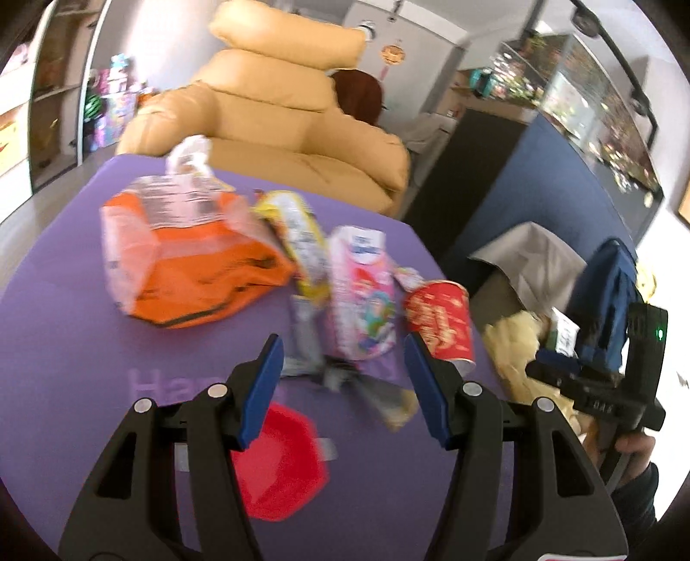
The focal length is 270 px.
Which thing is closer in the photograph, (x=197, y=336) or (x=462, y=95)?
(x=197, y=336)

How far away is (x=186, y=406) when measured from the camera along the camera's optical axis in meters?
0.07

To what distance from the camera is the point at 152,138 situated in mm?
356

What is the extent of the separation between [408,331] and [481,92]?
0.95 m

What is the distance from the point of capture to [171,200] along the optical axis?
0.607 feet

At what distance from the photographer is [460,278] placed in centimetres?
75.0

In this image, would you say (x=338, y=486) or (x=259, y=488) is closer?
(x=259, y=488)

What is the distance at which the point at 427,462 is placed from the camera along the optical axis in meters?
0.17

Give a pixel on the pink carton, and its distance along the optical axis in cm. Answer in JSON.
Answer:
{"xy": [362, 294], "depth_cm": 21.8}

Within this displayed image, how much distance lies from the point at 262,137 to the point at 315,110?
0.816ft

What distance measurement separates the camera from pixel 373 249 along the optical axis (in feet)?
0.79

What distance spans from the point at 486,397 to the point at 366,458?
12.8cm

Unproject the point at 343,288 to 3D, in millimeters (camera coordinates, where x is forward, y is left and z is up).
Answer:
(210, -1, -10)

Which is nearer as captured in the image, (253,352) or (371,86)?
(253,352)

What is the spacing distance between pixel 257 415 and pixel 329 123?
34.74 inches

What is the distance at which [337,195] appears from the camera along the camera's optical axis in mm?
594

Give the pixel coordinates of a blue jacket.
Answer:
[613,294]

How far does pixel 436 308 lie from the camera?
23.5cm

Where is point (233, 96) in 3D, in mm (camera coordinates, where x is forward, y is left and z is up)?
(705, 377, 619)
